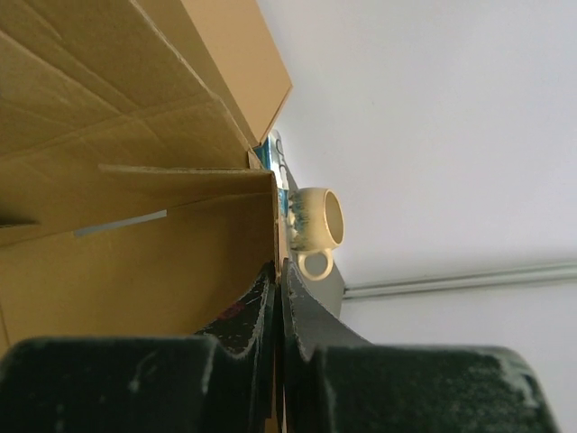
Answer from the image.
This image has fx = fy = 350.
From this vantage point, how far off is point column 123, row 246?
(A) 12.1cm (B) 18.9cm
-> B
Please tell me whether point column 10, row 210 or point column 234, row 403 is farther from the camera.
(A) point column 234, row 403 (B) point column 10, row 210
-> B
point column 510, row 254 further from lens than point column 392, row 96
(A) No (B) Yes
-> B
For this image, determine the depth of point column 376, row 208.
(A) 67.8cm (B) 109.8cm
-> A
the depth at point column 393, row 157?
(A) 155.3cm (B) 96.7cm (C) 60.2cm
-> C
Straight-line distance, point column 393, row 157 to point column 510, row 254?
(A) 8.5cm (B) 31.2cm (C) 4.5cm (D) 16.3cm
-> B
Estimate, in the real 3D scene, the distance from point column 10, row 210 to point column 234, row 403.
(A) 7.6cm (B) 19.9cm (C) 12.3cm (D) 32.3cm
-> B
